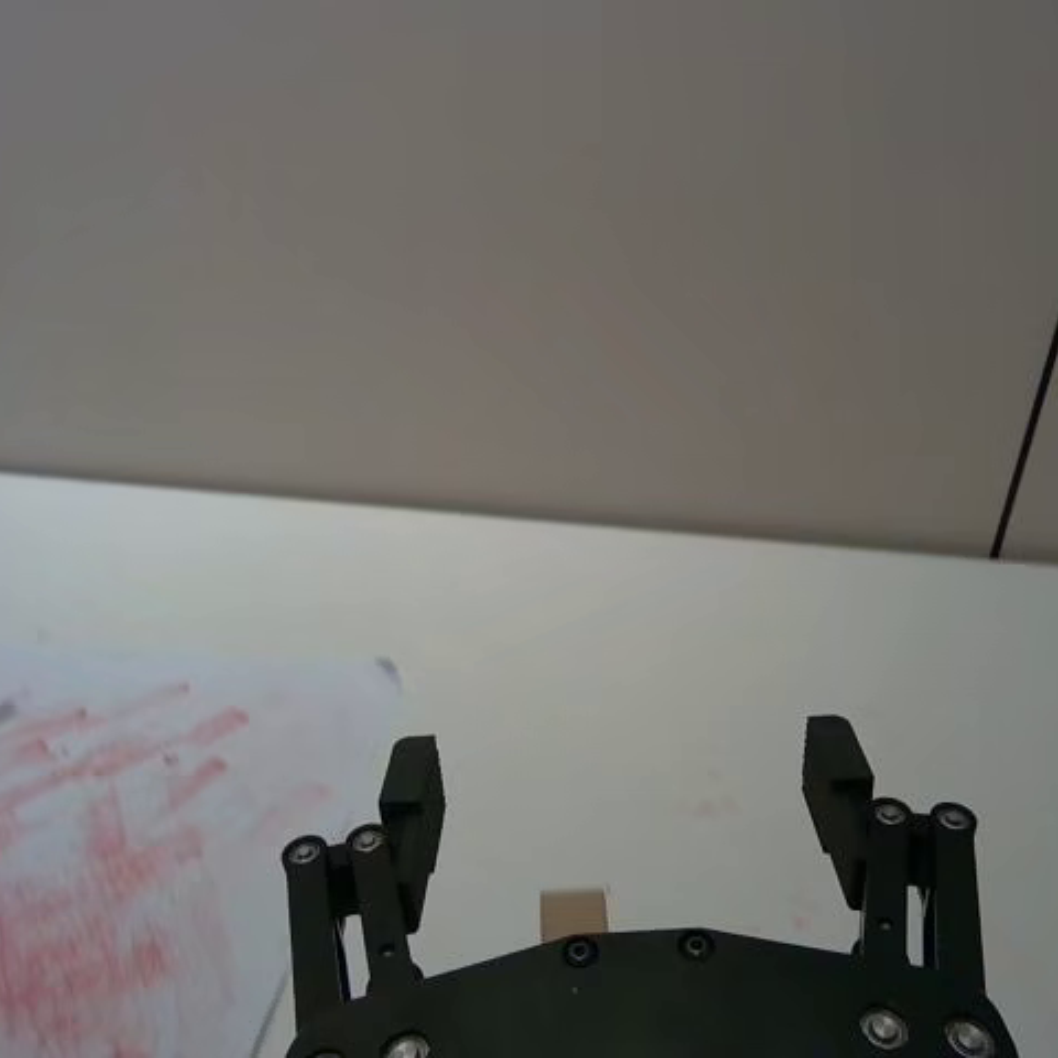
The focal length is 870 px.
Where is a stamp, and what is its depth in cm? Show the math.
Position in the image: (569, 911)
Edge pixels: (541, 915), (607, 915)
Size in the image = 607 − 541 = 66 px
Physical size ≈ 2.1 cm
Distance = focal length × physical size / size in the image = 870 × 2.1 / 66 = 27.7 cm
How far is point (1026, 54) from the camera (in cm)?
32.1
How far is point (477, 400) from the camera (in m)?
0.45
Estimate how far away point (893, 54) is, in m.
0.33
